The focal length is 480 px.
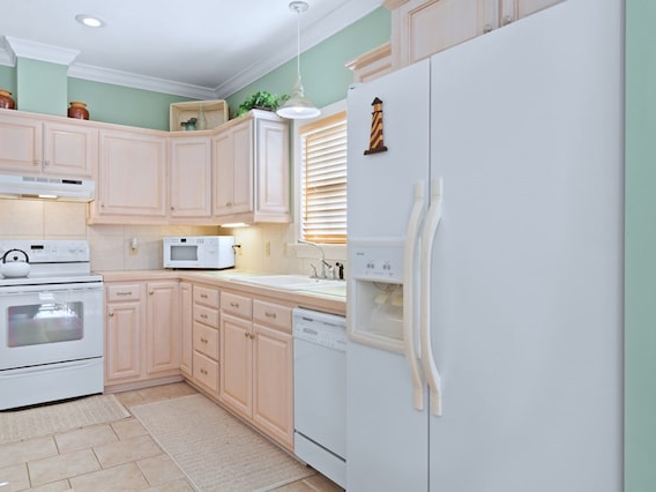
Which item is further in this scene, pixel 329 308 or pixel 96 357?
pixel 96 357

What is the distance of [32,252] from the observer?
3843 mm

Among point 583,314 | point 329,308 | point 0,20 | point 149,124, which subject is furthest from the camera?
point 149,124

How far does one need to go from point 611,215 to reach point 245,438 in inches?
96.5

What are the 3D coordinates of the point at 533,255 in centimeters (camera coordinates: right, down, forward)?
(53, 3, 125)

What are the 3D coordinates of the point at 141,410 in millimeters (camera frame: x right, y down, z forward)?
(-1324, 1168, 3373)

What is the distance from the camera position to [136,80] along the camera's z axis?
447 centimetres

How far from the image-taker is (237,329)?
302 centimetres

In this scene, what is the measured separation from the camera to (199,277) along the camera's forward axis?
12.0ft

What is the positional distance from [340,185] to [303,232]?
1.83 ft

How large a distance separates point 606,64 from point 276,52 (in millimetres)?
3178

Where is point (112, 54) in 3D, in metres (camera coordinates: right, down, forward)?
(-1.80, -1.60, 3.97)

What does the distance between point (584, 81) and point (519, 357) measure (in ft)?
2.30

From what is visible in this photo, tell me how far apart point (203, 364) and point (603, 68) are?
10.3 feet

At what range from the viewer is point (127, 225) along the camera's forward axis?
4366mm

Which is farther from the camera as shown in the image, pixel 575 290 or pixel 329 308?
pixel 329 308

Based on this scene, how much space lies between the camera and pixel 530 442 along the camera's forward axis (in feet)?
4.08

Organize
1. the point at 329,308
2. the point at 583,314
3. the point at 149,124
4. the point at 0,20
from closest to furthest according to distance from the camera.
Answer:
the point at 583,314 → the point at 329,308 → the point at 0,20 → the point at 149,124

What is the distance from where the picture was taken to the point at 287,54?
3.81 m

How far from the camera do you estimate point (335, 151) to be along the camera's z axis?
11.0 feet

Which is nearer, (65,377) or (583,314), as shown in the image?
(583,314)

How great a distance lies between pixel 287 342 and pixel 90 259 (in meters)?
2.54

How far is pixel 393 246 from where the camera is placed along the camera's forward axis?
1.65 metres
